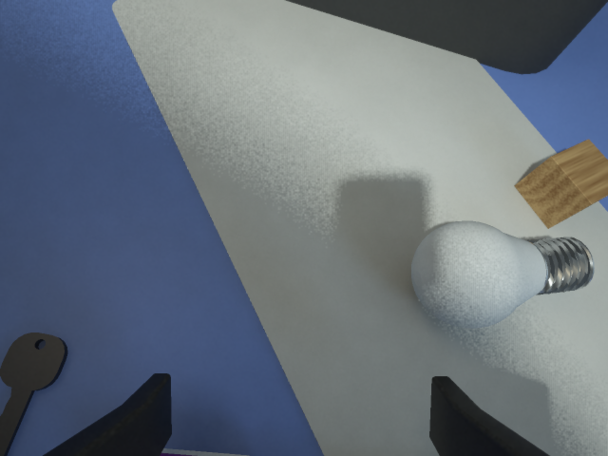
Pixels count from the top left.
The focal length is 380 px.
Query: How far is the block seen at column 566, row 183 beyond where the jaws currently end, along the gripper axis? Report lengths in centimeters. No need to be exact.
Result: Approximately 7 centimeters
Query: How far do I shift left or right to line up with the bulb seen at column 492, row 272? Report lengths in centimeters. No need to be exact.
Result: 7 centimeters right
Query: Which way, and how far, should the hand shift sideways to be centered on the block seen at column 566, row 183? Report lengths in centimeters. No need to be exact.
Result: 14 centimeters right
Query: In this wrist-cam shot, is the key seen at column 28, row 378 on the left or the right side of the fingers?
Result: Left
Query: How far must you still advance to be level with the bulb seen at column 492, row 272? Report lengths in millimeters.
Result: Approximately 19 millimeters
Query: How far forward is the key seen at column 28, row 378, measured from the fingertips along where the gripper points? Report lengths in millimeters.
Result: Approximately 17 millimeters
